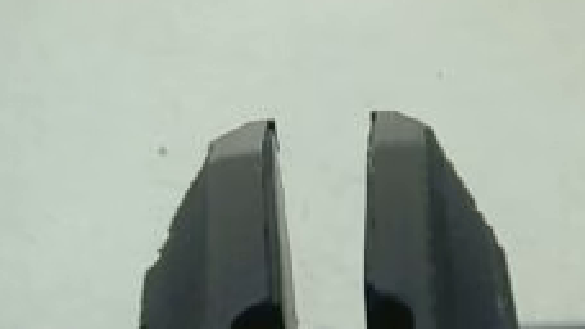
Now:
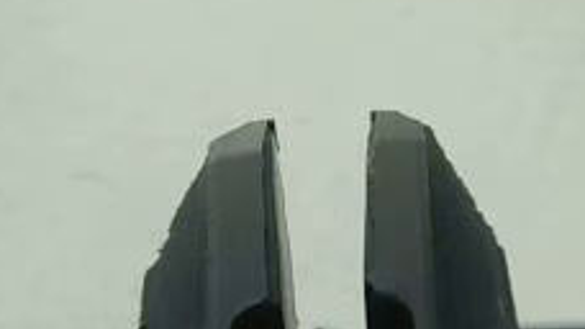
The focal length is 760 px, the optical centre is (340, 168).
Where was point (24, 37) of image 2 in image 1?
[354, 119]
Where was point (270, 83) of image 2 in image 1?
[574, 218]
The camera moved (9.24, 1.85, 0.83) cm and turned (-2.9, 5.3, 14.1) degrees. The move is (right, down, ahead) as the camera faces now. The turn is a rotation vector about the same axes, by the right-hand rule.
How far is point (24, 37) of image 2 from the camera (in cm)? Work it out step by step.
Match in image 1: (354, 119)
Lens distortion: small
With the camera's turn undone = (354, 119) rotated by (2.9, -5.3, -14.1) degrees = (267, 87)
Disparity in x = 267 − 24 = 243 px
Pixels from centre = 267 − 340 = -73 px
Depth = (focal length × move right − pixels from centre × move ahead) ÷ disparity = (760 × 9.24 − (-73) × 0.83) ÷ 243 = (7022.4 − (-60.59)) ÷ 243 = 7082.99 ÷ 243 = 29.1 cm
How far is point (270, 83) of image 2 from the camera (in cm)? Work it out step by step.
Match in image 1: (574, 218)
Lens distortion: small
With the camera's turn undone = (574, 218) rotated by (2.9, -5.3, -14.1) degrees = (500, 131)
Disparity in x = 500 − 270 = 230 px
Pixels from centre = 500 − 340 = 160 px
Depth = (focal length × move right − pixels from centre × move ahead) ÷ disparity = (760 × 9.24 − 160 × 0.83) ÷ 230 = (7022.4 − 132.8) ÷ 230 = 6889.6 ÷ 230 = 30.0 cm
